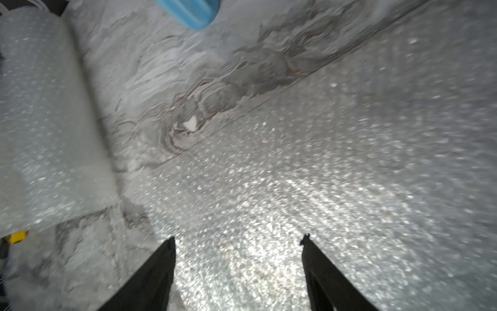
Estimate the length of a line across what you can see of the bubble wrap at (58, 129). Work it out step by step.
Physical size ≈ 30.4 cm
Edge pixels: (58, 18), (58, 222)
Apparent size = 222 − 18 = 204 px
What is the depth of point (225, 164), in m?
0.211
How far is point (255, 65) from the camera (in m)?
0.192
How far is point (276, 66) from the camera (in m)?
0.183
